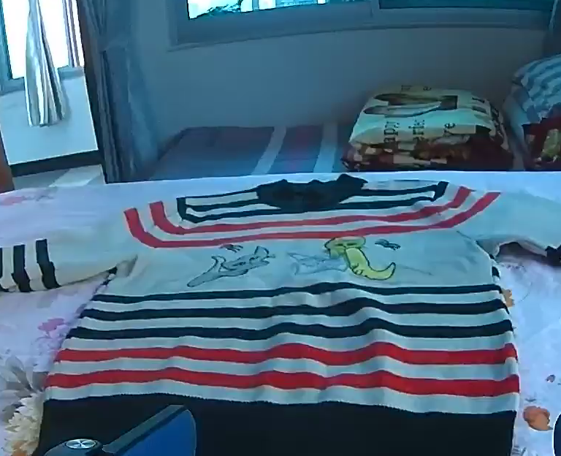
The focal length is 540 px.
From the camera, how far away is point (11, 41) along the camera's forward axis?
392.5 cm

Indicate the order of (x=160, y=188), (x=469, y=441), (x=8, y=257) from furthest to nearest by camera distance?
(x=160, y=188) → (x=8, y=257) → (x=469, y=441)

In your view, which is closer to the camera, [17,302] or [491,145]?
[17,302]

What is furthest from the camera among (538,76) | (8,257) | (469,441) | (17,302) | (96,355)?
(538,76)

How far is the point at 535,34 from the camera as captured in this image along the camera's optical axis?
2026 mm

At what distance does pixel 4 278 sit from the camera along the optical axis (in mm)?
662

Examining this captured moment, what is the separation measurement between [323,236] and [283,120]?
5.526 ft

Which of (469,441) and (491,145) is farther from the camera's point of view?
(491,145)

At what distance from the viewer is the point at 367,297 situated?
535 mm

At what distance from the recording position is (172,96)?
2324 millimetres

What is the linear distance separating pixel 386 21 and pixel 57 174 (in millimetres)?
2740

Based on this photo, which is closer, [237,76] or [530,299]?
[530,299]

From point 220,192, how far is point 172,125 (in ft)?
5.197

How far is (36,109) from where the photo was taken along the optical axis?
3.891 meters

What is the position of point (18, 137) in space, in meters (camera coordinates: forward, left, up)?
(3.985, 2.122, 0.748)

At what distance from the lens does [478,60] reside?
209.1 centimetres

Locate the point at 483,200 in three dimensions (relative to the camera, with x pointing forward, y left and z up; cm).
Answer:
(71.8, -28.0, 4.1)

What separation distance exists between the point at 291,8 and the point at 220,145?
2.219 ft

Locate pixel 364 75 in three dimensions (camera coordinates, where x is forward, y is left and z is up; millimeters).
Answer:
(2189, -331, 637)

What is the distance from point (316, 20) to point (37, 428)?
6.805 feet

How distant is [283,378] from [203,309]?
0.146m

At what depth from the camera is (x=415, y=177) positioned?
847 mm

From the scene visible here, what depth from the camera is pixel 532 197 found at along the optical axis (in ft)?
2.308
